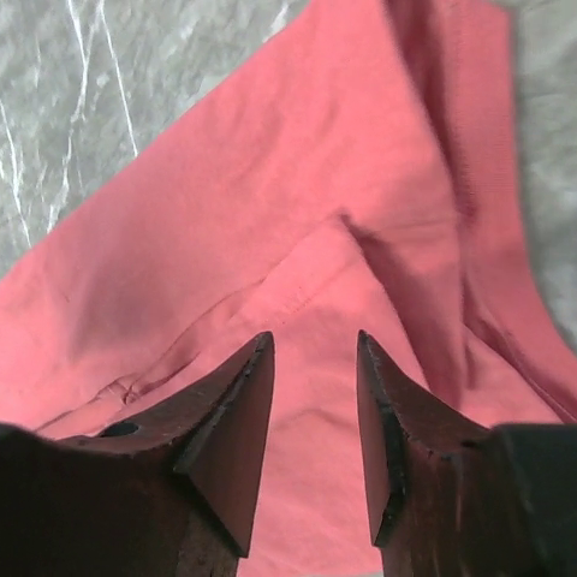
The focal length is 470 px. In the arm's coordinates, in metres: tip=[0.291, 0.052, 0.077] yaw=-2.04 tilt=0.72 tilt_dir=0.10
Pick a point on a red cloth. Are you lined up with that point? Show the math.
Red cloth: at (333, 197)
Going straight down, the gripper lands at: (368, 303)
Gap right in the image ≈ -0.013 m
Gap up in the image ≈ 0.042 m
Image right, in the arm's axes = (cos(yaw), sin(yaw)) = (cos(-2.04), sin(-2.04)) = (-0.452, -0.892)
Image up, in the arm's axes = (-sin(yaw), cos(yaw)) = (0.892, -0.452)
Move = gap right × image right + gap up × image up = -0.013 × (-0.452, -0.892) + 0.042 × (0.892, -0.452) = (0.043, -0.007) m
Goal = tip + move = (0.291, 0.052) + (0.043, -0.007) = (0.334, 0.045) m
Distance to move = √(0.043² + (-0.007)²) = 0.044 m
Lined up (within 0.02 m)? 0.044 ≥ 0.02, so no
